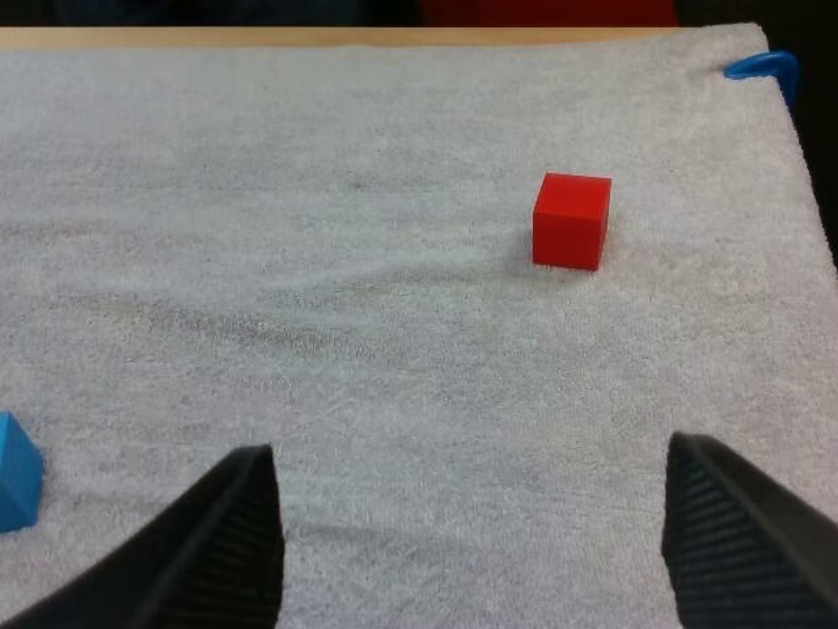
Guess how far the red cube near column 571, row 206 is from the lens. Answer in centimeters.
Close to 46.3 centimeters.
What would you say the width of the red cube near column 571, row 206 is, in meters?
About 0.043 meters across.
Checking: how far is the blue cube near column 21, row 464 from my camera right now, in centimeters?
Looks like 38.9 centimeters.
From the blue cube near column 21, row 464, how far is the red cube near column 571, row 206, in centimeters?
It's about 32.0 centimeters.
